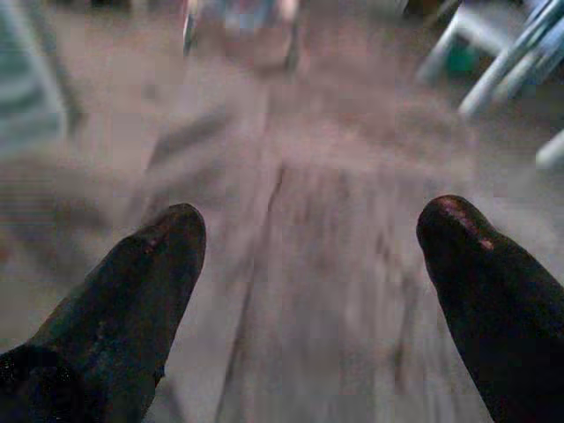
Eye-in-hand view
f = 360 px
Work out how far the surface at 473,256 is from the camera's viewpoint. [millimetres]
79 millimetres
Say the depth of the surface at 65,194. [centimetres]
92.2 centimetres
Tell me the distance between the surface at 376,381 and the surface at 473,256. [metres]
0.806 metres
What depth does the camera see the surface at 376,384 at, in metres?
0.772 metres
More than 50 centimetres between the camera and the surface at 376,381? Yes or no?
yes
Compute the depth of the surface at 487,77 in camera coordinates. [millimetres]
1315 millimetres
